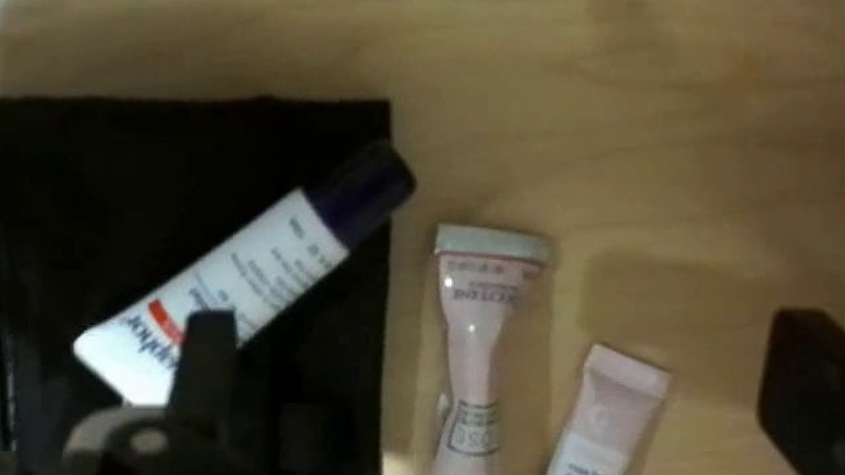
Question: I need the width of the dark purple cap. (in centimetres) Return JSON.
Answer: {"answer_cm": 2.2}

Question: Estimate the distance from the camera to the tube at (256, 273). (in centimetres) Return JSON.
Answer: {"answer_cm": 21.4}

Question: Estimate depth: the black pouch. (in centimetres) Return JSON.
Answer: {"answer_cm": 21.4}

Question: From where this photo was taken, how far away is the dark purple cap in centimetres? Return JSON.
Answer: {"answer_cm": 21.3}

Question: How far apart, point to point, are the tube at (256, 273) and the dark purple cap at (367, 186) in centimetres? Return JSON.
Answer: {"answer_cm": 3.1}

